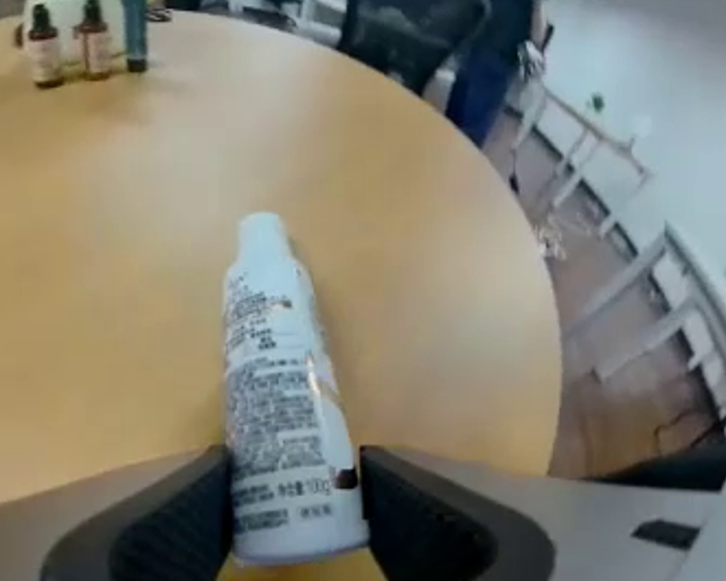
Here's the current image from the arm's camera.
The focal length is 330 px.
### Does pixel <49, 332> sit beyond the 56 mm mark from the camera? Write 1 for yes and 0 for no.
1

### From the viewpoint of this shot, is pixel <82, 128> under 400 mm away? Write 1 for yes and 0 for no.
1

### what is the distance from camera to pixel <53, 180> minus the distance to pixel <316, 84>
-268 mm

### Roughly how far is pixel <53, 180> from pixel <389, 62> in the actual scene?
1230 mm

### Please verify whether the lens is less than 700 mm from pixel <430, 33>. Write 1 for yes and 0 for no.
0

